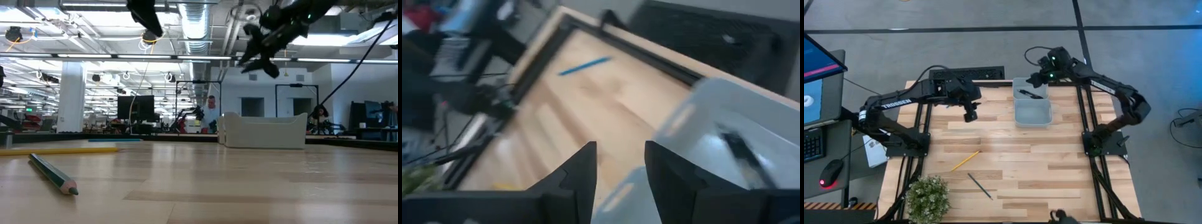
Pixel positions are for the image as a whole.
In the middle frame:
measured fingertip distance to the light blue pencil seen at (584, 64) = 0.44 m.
